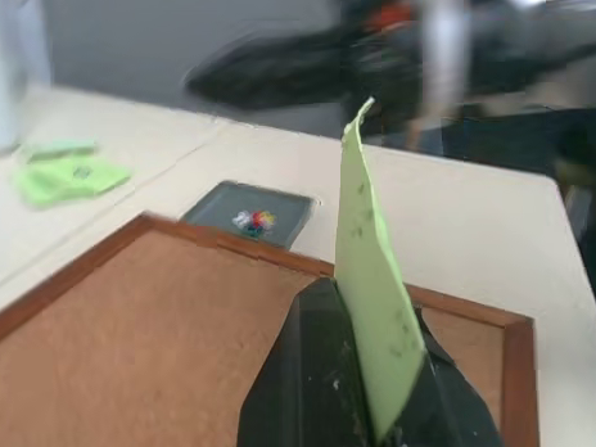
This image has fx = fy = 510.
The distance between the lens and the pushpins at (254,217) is 17 inches.
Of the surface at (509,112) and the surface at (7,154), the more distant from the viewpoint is the surface at (7,154).
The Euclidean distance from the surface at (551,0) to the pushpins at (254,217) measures 11 inches.
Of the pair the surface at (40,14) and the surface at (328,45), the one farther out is the surface at (40,14).
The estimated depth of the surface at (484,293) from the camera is 14 inches.
